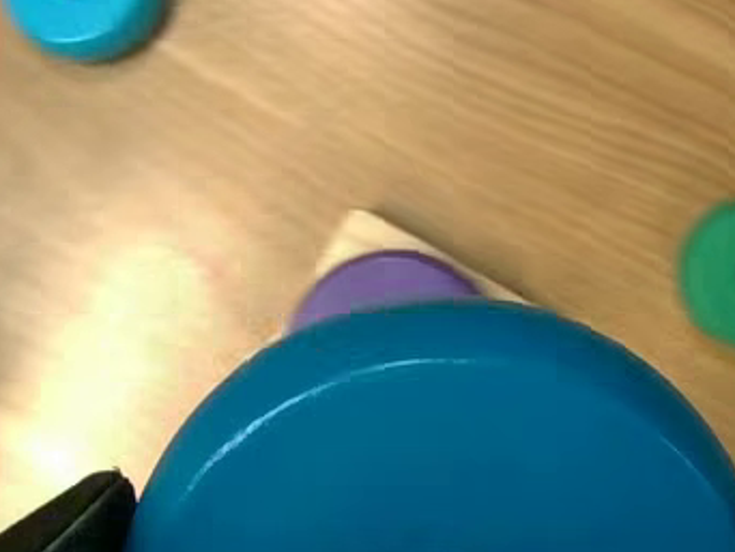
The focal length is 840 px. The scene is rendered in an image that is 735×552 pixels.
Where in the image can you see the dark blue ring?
(411, 439)

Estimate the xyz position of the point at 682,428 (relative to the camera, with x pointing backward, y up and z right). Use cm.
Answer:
(-8.0, -1.5, 3.1)

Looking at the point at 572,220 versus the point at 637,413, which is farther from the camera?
the point at 572,220

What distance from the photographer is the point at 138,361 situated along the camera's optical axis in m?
0.34

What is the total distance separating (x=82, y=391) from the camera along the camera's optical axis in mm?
344

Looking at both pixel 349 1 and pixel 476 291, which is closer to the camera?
pixel 476 291

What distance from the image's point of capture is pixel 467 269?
0.30 metres

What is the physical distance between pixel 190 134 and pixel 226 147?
16 mm

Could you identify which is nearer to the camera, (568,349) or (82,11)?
(568,349)

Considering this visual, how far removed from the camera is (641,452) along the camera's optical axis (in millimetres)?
78

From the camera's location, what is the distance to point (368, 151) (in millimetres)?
335

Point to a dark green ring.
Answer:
(723, 280)

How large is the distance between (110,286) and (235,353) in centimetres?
5.7

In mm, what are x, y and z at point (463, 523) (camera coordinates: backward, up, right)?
(-80, -23, 9)

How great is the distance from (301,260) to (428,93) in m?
0.08

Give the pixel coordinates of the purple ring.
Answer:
(377, 284)

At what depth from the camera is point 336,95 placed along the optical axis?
1.107ft

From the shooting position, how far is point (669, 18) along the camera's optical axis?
0.32 meters

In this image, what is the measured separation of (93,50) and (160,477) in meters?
0.28

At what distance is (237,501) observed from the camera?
82 millimetres
